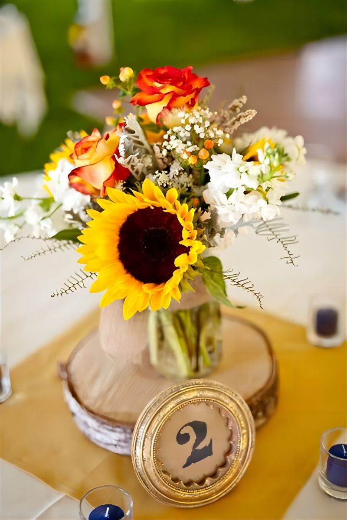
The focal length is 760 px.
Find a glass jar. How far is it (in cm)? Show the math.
Location: (185, 340)
Endpoints: (161, 373), (216, 301)
Apparent size = sqrt((216 - 161)^2 + (373 - 301)^2) = 91 px
Actual size: about 10.8 cm
Distance = focal length * actual size / apparent size = 760 * 10.8 / 91 = 90.2 cm
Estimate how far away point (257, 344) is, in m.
0.986
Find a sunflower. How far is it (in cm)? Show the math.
Location: (140, 247)
Endpoints: (125, 318), (155, 185)
Apparent size = sqrt((155 - 125)^2 + (318 - 185)^2) = 136 px
Actual size: about 14.1 cm
Distance = focal length * actual size / apparent size = 760 * 14.1 / 136 = 78.8 cm
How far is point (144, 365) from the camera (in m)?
0.908
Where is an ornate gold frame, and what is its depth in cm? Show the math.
Location: (153, 430)
Endpoints: (154, 497), (226, 387)
Apparent size = sqrt((226 - 154)^2 + (497 - 387)^2) = 131 px
Actual size: about 14.1 cm
Distance = focal length * actual size / apparent size = 760 * 14.1 / 131 = 81.8 cm
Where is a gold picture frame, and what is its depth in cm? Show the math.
Location: (195, 437)
Endpoints: (153, 496), (232, 391)
Apparent size = sqrt((232 - 153)^2 + (496 - 391)^2) = 131 px
Actual size: about 14.1 cm
Distance = focal length * actual size / apparent size = 760 * 14.1 / 131 = 81.8 cm
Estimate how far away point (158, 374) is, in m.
0.908
